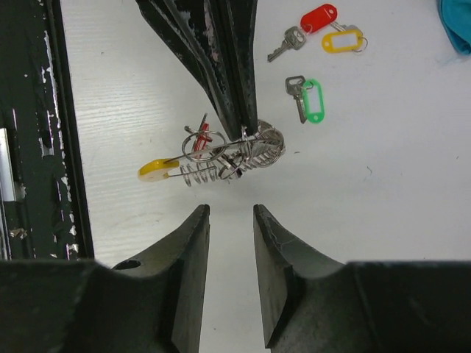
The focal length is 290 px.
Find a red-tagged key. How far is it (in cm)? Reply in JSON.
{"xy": [322, 16], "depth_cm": 32.0}
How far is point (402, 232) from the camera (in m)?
0.332
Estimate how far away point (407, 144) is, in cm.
33.5
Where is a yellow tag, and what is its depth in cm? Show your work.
Location: (337, 42)
Opposite edges: (341, 32), (344, 51)
Size in pixels = sqrt((344 - 341)^2 + (51 - 32)^2) = 19 px
Physical size ≈ 2.2 cm
Distance from the camera = focal length * physical size / size in pixels = 290 * 2.2 / 19 = 33.6 cm
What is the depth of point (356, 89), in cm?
32.7
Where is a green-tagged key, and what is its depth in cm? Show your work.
Location: (311, 87)
Opposite edges: (310, 79), (316, 123)
Size in pixels = sqrt((316 - 310)^2 + (123 - 79)^2) = 44 px
Physical size ≈ 4.9 cm
Distance from the camera = focal length * physical size / size in pixels = 290 * 4.9 / 44 = 32.3 cm
